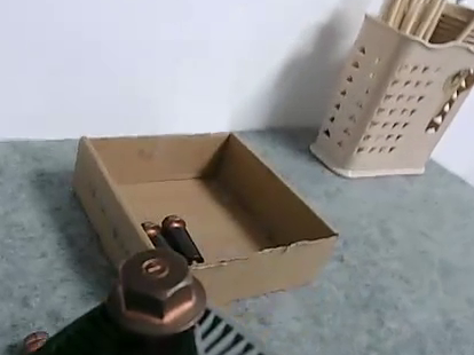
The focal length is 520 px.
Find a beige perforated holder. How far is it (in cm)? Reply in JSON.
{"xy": [403, 93], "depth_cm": 57.1}
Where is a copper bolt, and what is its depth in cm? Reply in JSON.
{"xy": [157, 291], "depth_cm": 11.2}
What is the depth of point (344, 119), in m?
0.61
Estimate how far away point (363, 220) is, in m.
0.54
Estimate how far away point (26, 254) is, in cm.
38.1
